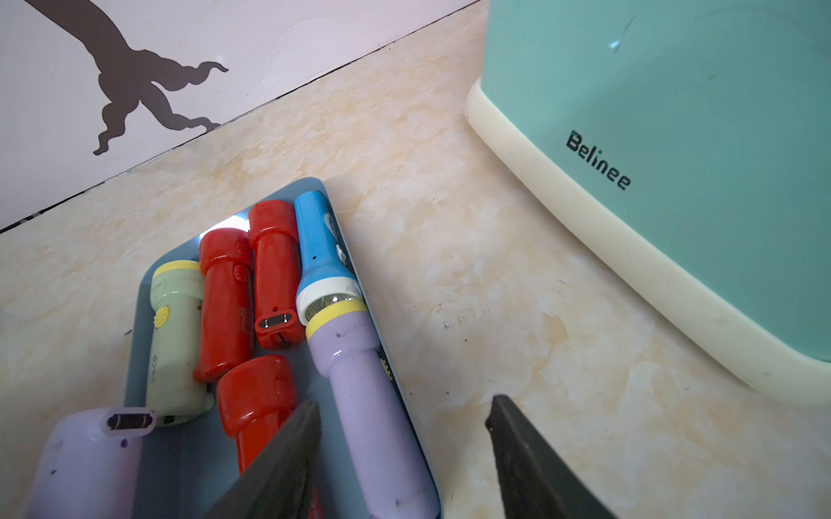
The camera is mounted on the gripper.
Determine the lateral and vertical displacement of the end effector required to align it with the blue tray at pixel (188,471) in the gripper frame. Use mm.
Move 161 mm left and 145 mm down.
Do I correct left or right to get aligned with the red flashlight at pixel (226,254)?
Left!
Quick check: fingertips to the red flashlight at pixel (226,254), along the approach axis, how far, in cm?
About 16.5 cm.
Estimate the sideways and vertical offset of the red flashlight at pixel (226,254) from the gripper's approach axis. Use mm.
You'd move 161 mm left and 31 mm down.
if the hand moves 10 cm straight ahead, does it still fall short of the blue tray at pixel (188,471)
no
